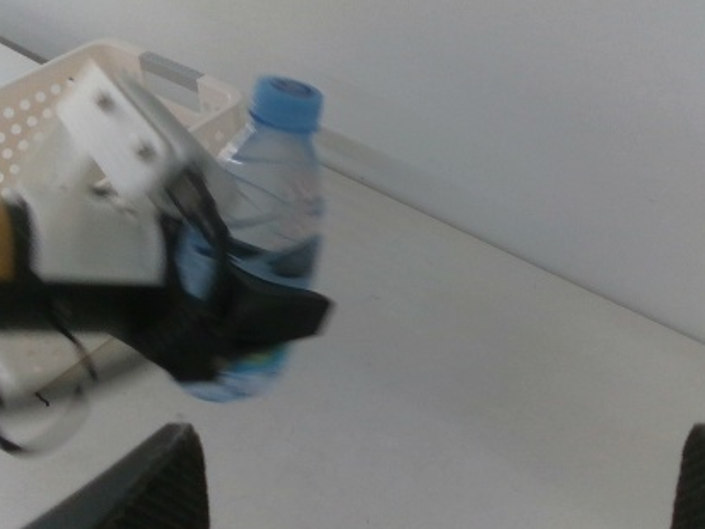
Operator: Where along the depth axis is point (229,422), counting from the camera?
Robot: about 0.567 m
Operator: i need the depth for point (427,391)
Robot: about 0.582 m
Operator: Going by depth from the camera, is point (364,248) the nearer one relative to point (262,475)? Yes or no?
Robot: no
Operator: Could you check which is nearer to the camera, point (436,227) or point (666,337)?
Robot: point (666,337)
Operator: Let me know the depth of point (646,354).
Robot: about 0.602 m
